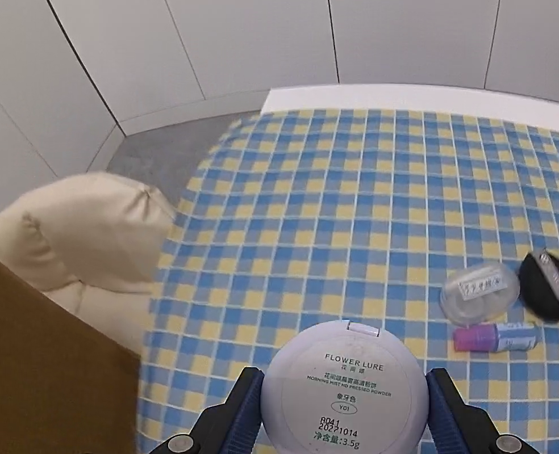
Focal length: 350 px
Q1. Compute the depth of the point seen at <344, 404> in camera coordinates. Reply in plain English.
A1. Somewhere near 95 millimetres.

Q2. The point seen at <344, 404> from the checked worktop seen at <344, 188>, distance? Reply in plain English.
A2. 220 millimetres

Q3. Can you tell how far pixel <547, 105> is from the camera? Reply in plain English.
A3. Pixel <547, 105> sits about 315 millimetres away.

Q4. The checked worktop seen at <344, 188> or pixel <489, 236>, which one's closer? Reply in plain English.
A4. Pixel <489, 236>, I think.

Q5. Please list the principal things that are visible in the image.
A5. Cosmetic case, gripper, checked cloth, clear container, small pink-and-purple item, black object, padded seat, brown surface

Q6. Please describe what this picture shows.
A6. A gripper holds a white cosmetic case above a table with a checked covering, on which a few small items rest near a cream-coloured padded seat.

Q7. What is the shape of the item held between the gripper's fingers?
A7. Round and flat

